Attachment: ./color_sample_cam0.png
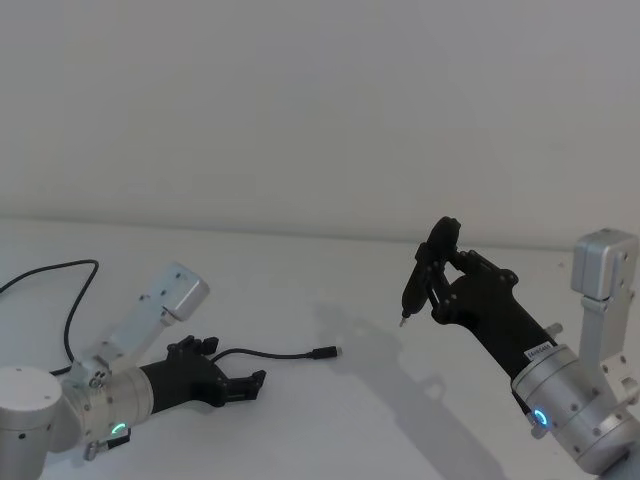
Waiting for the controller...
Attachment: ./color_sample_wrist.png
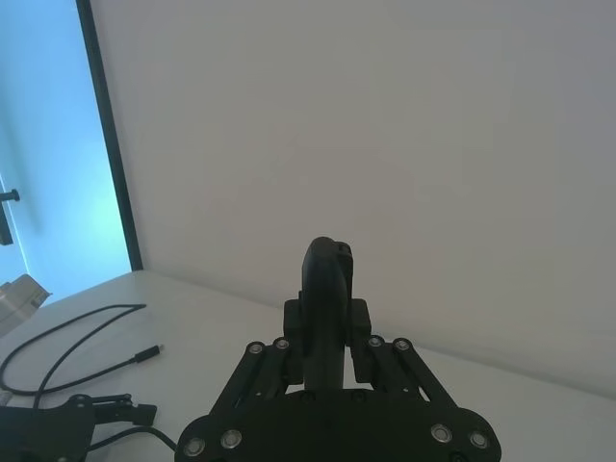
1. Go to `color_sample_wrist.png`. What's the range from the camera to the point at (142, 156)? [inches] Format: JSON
{"result_in": 26.6}
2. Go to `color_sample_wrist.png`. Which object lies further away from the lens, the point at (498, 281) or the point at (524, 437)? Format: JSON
{"result": "point at (498, 281)"}
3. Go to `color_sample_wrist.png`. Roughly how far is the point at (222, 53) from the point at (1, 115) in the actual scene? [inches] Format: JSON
{"result_in": 33.9}
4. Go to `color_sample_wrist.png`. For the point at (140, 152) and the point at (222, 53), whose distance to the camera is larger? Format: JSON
{"result": "point at (140, 152)"}
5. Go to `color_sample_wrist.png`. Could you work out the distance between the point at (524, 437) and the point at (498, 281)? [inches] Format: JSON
{"result_in": 6.0}
